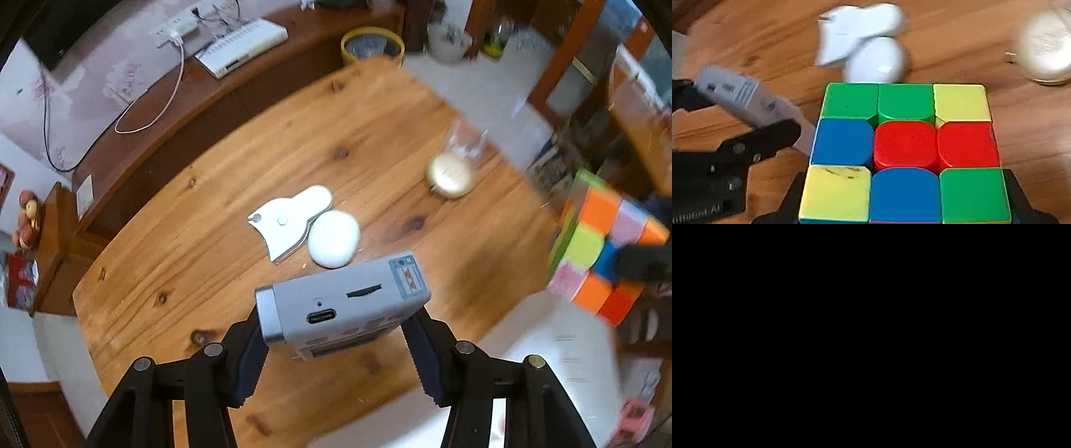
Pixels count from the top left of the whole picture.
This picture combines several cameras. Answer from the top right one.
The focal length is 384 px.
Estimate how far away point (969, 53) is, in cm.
28.5
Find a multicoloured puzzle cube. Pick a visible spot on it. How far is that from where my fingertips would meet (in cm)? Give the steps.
Where the fingertips would meet: at (909, 186), depth: about 12.9 cm
Multicoloured puzzle cube: at (907, 158), depth: about 10.2 cm
Forward = object depth - fingertip depth = 10.2 - 12.9 = -2.7 cm
Right of the fingertips: about -0.1 cm
Down from the fingertips: about -1.6 cm
Straight-line distance = sqrt(forward^2 + right^2 + down^2) = sqrt((-2.7)^2 + (-0.1)^2 + (-1.6)^2) = 3.1 cm
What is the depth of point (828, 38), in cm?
34.7
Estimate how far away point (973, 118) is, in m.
0.113
